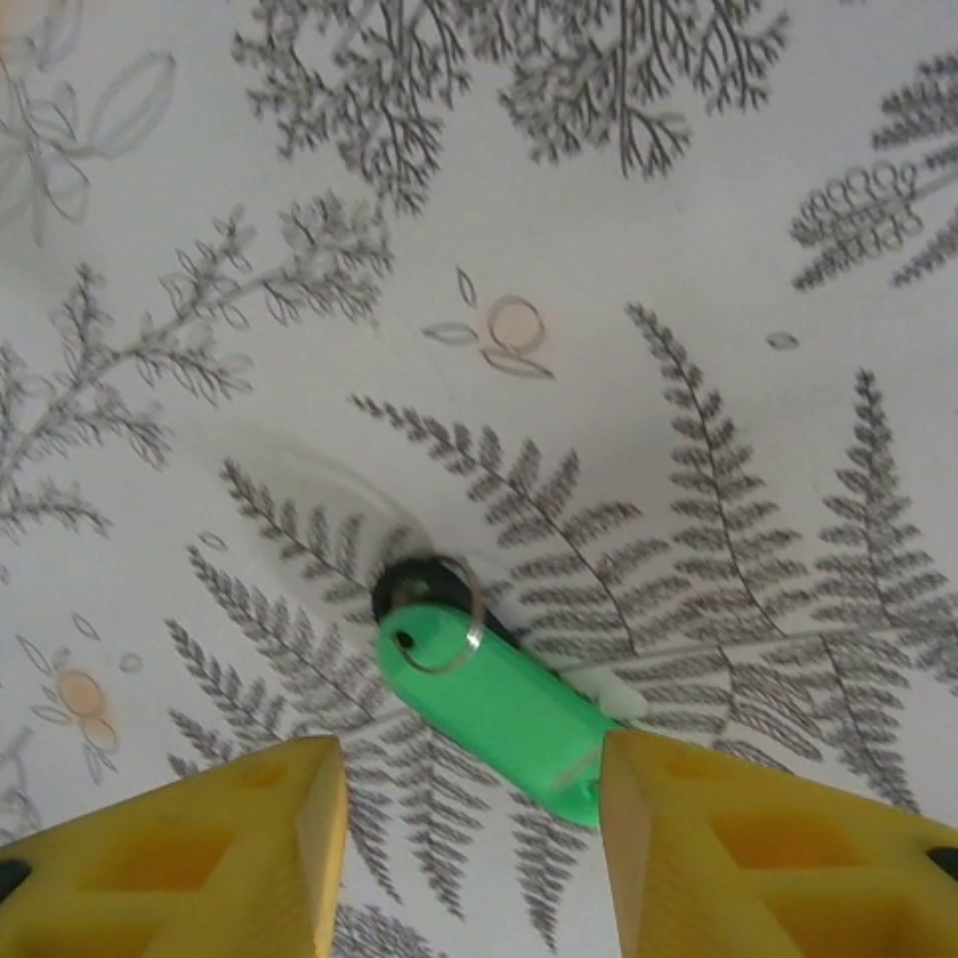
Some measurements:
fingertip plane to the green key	23 mm
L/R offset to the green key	4 mm right
